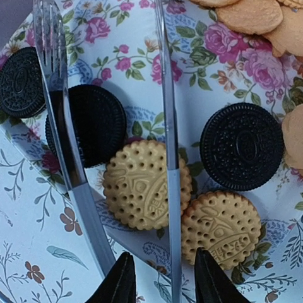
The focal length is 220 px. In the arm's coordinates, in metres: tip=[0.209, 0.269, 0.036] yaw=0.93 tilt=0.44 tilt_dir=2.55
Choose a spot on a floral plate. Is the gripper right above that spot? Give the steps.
Floral plate: pixel (129, 82)
Going straight down, the gripper lands at: (165, 241)
Gap right in the image ≈ -0.018 m
Gap up in the image ≈ 0.090 m
Image right, in the arm's axes = (cos(yaw), sin(yaw)) = (cos(0.93), sin(0.93)) = (0.598, 0.802)
Image up, in the arm's axes = (-sin(yaw), cos(yaw)) = (-0.802, 0.598)
Move = gap right × image right + gap up × image up = -0.018 × (0.598, 0.802) + 0.090 × (-0.802, 0.598) = (-0.083, 0.039) m
New position = tip + move = (0.209, 0.269) + (-0.083, 0.039) = (0.126, 0.308) m
Length of the move = √((-0.083)² + 0.039²) = 0.092 m
Lined up (within 0.02 m)? 0.092 ≥ 0.02, so no
